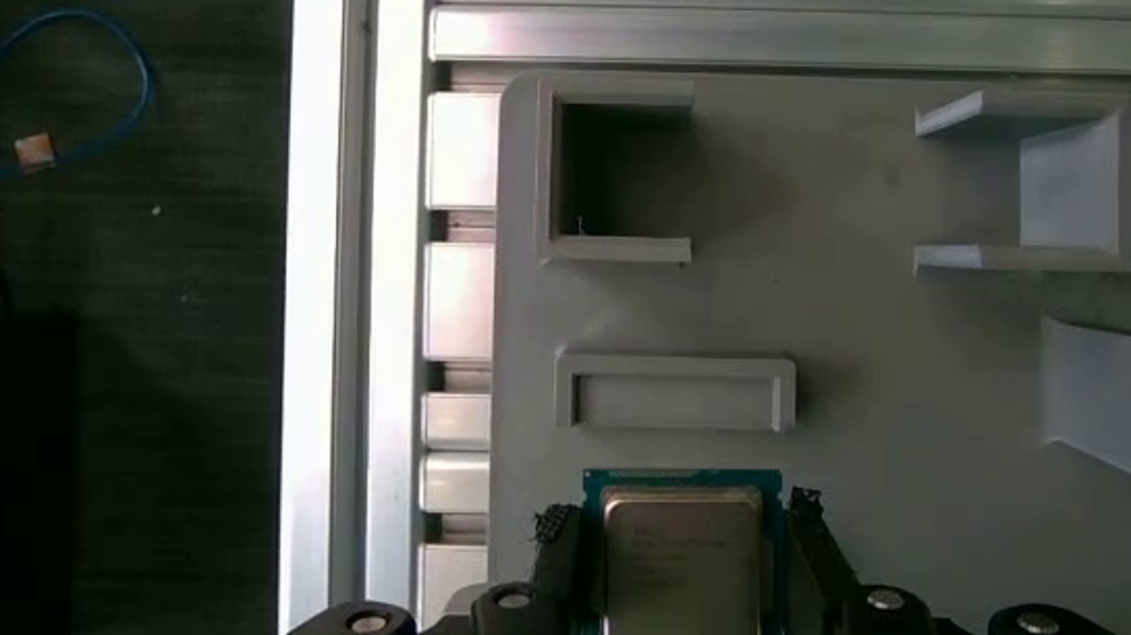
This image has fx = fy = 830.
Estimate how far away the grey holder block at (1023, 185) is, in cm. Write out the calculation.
Physical size ≈ 3.8 cm
Edge pixels: (1023, 90), (1023, 268)
Size in pixels = 268 - 90 = 178 px
Distance from the camera = focal length · physical size / size in pixels = 830 · 3.8 / 178 = 17.7 cm
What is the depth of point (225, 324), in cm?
106.6
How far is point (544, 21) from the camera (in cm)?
22.1
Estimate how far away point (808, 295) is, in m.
0.21
